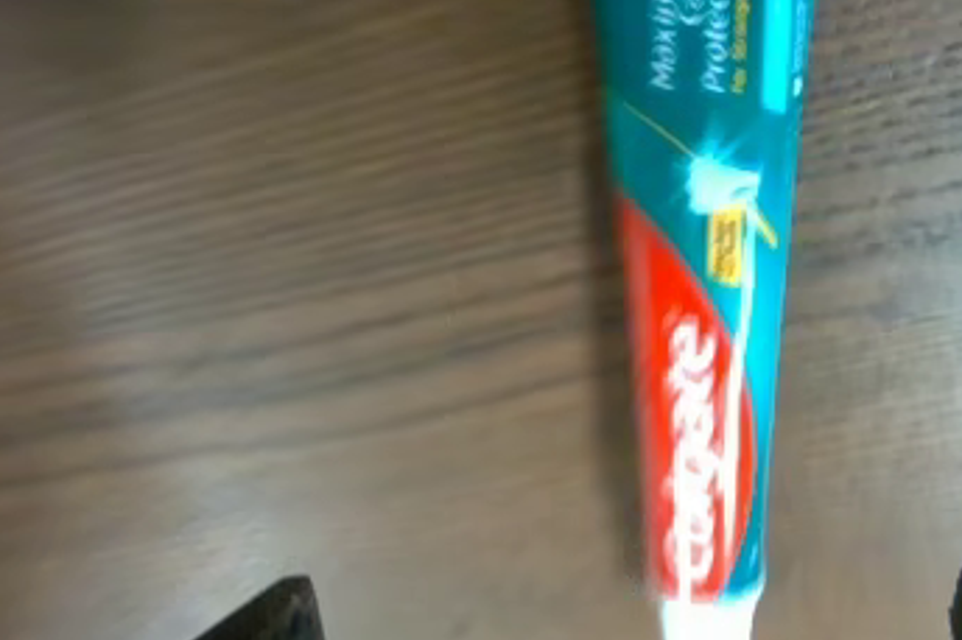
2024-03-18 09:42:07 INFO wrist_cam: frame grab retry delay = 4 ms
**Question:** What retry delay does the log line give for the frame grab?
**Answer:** The log line gives a retry delay of 4 ms.

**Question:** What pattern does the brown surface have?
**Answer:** Streaky wood grain

**Question:** Please report the left/right offset of the tube @ 706,241 from the gripper.
**Answer:** Should be 12 mm to the right.

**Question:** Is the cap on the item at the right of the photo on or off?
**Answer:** On

**Question:** Give me the range from the camera to the tube @ 706,241.
**Answer:** It's about 127 mm away.

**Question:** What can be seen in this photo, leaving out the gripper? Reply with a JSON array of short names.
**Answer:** ["toothpaste tube", "wooden surface"]

